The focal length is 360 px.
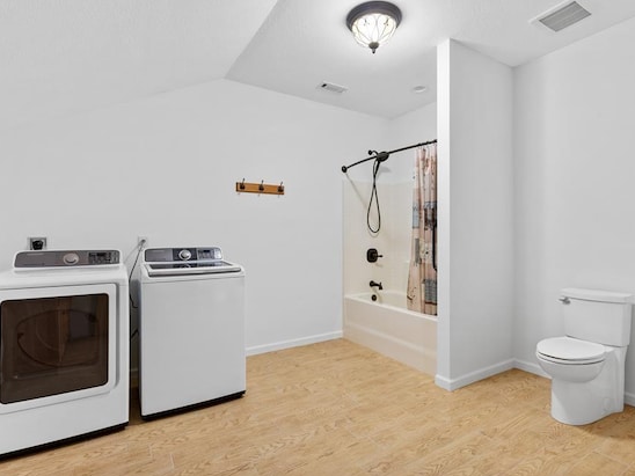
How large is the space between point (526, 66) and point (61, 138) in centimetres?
351

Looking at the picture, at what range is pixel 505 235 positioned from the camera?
9.46 ft

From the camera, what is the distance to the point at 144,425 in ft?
7.05

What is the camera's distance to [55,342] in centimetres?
199

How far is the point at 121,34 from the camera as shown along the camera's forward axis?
1.88 m

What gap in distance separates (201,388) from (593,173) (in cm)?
298

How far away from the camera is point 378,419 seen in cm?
215

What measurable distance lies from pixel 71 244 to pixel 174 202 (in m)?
0.75

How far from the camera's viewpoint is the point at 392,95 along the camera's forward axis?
349cm

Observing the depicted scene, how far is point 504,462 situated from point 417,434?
437 millimetres

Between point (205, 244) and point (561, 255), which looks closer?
point (561, 255)

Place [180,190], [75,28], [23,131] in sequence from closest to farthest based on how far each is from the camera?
[75,28] < [23,131] < [180,190]

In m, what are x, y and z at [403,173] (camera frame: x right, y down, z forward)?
(0.96, -0.72, 3.98)

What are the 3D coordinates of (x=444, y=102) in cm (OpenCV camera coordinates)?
(91, -97, 257)

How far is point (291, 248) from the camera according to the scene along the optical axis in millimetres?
3535

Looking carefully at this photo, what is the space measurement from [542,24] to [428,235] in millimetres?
1664

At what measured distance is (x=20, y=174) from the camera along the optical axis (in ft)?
8.08

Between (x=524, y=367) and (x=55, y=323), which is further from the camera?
(x=524, y=367)

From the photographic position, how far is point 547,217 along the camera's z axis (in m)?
2.72

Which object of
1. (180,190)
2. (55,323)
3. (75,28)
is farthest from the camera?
(180,190)

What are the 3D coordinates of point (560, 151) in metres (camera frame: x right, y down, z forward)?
(1.80, -0.65, 2.63)

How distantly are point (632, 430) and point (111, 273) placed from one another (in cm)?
306
